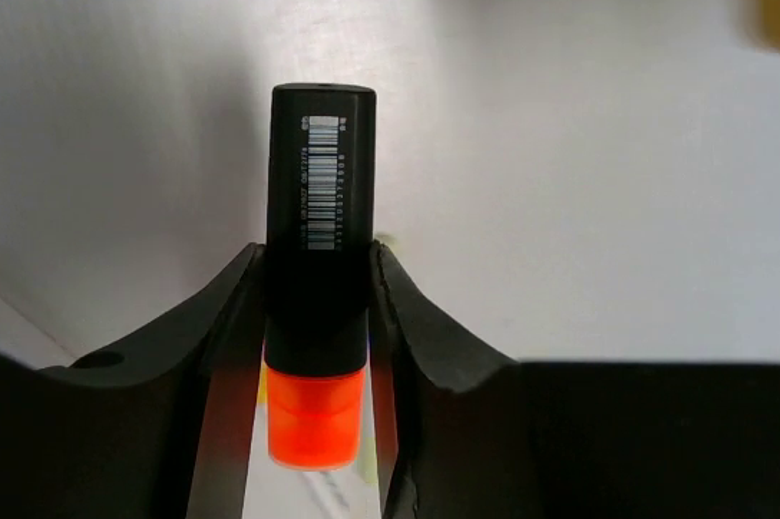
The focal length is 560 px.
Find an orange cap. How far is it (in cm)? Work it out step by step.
Pixel: (311, 419)
Edge pixels: (268, 416), (361, 420)
Size in pixels = sqrt((361 - 268)^2 + (420 - 416)^2) = 93 px
Actual size: about 2.4 cm
Distance from the camera = focal length * actual size / size in pixels = 560 * 2.4 / 93 = 14.5 cm
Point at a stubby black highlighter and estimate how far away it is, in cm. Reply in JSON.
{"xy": [321, 171], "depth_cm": 12.9}
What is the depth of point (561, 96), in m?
0.246
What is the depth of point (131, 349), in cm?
7.9
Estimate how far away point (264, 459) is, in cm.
25.7
